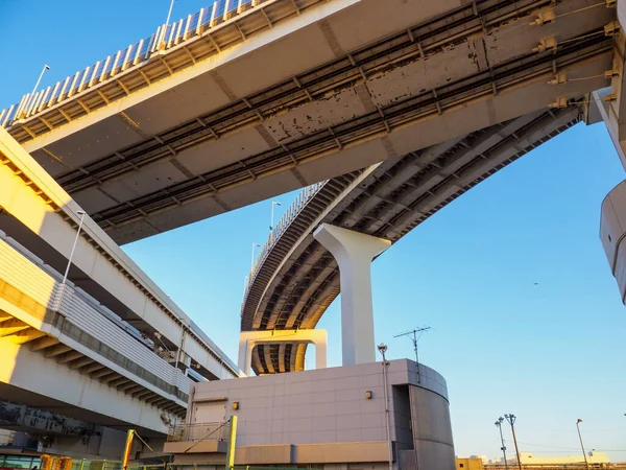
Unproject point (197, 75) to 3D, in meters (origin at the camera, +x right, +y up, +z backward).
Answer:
(-4.93, 6.81, -19.06)

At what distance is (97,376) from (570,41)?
27428 mm

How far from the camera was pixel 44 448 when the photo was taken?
111 feet

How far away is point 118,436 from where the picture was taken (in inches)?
1420

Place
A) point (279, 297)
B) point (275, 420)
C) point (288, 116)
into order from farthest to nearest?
1. point (279, 297)
2. point (275, 420)
3. point (288, 116)

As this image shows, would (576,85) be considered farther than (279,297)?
No

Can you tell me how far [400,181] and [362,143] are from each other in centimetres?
951

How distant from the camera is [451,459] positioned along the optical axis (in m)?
24.3

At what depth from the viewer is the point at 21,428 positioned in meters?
29.4

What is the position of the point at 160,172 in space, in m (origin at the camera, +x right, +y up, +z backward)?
(-8.28, 3.36, -24.14)

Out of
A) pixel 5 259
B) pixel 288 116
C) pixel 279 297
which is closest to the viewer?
pixel 5 259

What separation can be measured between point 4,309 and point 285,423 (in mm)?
15172

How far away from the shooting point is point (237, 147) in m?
22.4

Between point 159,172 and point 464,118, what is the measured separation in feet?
52.2

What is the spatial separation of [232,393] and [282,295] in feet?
82.7

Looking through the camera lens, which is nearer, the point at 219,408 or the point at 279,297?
the point at 219,408

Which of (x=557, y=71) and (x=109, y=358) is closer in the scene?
(x=557, y=71)

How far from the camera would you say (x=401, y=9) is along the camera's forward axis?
1616 cm

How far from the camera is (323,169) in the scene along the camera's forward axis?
78.5 ft

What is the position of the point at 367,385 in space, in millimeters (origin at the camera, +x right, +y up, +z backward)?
(2906, -7999, -23641)

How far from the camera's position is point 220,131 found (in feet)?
71.6

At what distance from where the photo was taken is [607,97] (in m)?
16.5

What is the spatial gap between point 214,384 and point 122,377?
5.53m
